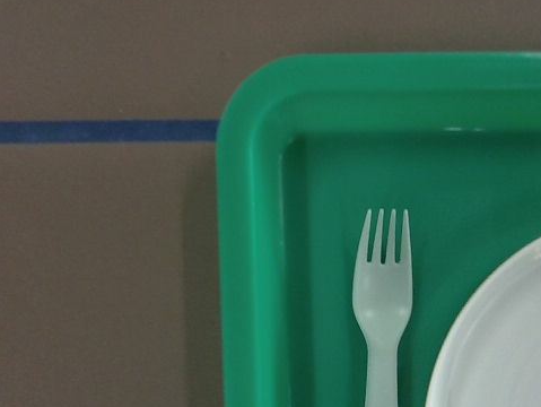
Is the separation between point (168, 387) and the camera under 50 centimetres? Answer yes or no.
Yes
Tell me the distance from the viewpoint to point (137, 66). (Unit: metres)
0.243 metres
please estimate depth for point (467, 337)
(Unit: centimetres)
21.5 centimetres
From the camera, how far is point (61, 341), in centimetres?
23.8 centimetres
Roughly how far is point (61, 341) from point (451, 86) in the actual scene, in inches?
7.8 inches
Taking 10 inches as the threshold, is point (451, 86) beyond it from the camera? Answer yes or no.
No
